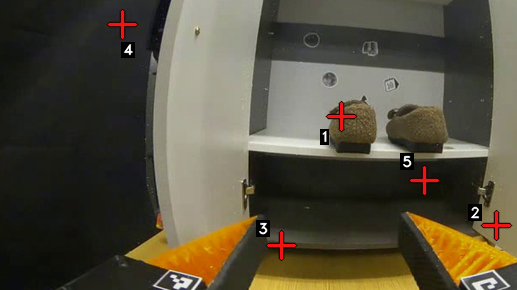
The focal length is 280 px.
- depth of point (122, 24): 30.2 in.
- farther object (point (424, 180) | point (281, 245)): Point (424, 180).
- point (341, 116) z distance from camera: 15.1 in.
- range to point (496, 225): 12.4 in.
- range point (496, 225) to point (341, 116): 14.0 in.
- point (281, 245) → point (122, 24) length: 34.7 in.
